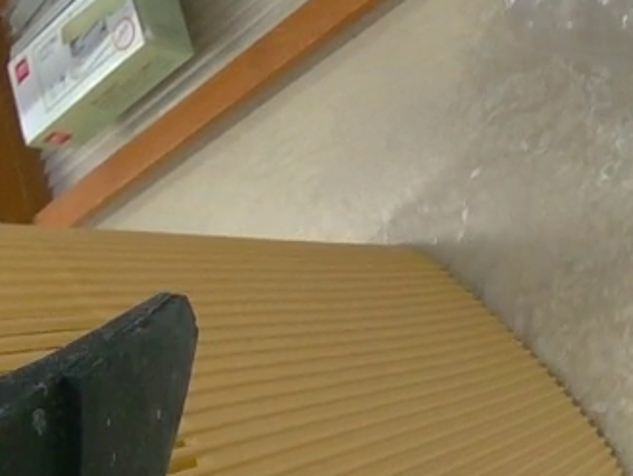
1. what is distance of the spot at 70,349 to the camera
4.7 in
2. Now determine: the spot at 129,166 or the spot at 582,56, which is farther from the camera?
the spot at 129,166
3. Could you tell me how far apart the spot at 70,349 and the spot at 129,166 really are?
14.8 in
